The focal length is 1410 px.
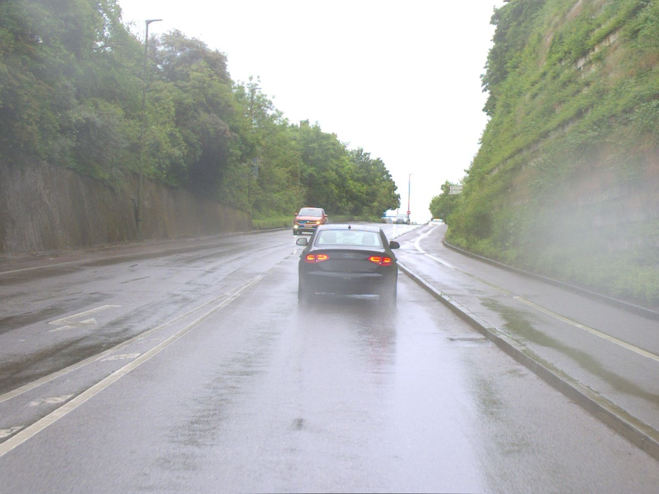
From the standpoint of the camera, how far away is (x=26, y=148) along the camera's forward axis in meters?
37.7

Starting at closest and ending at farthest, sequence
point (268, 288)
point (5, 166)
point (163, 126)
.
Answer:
point (268, 288) < point (5, 166) < point (163, 126)

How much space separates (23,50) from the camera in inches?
1375

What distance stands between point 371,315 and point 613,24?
796 inches

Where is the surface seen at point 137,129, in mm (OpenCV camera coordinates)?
(-6477, -3967, 47803)

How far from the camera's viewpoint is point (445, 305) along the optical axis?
24556 mm

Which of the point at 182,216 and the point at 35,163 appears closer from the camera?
the point at 35,163

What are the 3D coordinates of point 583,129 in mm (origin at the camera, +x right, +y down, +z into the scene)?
(6842, -3147, 37909)

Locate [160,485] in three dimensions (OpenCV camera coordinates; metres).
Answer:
(-0.98, 1.38, 8.23)

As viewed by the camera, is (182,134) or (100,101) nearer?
(100,101)

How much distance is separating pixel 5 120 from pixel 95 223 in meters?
9.23

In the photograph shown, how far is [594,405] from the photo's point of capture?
11.7m

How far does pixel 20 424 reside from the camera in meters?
10.4

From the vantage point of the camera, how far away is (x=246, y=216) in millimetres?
73214

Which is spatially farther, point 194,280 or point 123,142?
point 123,142

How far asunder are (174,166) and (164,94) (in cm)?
289

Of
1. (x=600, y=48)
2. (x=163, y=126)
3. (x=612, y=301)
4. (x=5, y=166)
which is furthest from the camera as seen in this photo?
(x=163, y=126)

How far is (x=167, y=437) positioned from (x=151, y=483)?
1.73 metres

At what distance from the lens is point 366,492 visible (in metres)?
8.06

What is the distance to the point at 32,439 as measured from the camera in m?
9.65

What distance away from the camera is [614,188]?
105ft

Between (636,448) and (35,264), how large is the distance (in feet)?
83.1

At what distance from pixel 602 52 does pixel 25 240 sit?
17.6m
